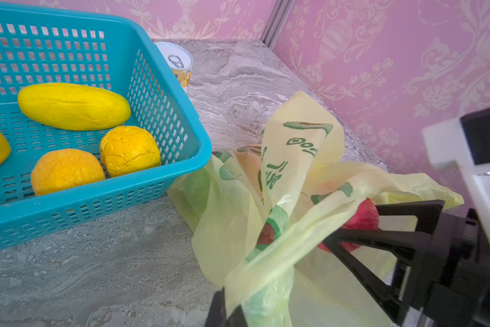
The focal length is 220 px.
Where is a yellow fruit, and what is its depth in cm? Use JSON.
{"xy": [65, 106], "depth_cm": 26.6}
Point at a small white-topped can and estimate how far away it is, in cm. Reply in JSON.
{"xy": [179, 59], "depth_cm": 38.4}
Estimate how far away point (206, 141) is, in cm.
23.4
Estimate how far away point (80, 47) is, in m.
0.30
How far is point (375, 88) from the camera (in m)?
0.57
